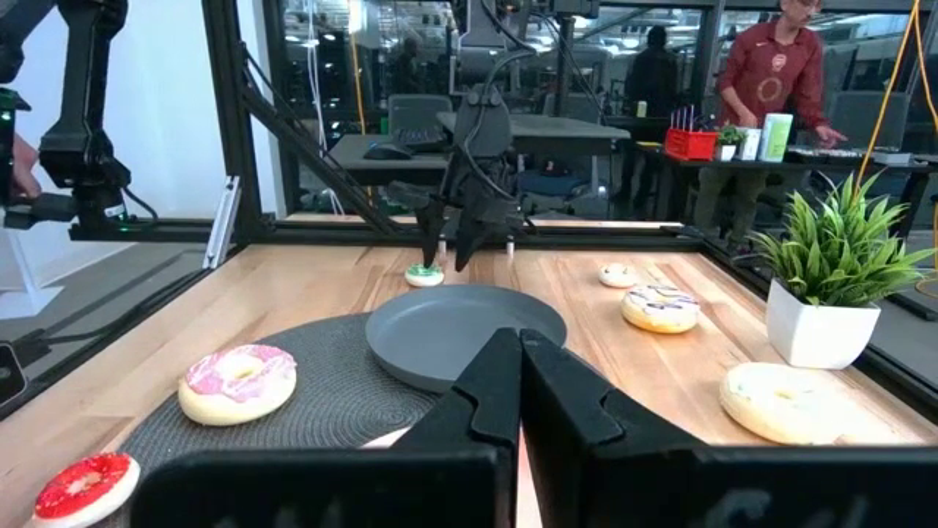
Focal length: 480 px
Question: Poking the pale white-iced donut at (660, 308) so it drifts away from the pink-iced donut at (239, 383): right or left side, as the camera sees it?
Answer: Left.

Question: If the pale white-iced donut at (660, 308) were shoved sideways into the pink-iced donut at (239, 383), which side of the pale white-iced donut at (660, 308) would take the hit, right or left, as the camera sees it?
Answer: Left.

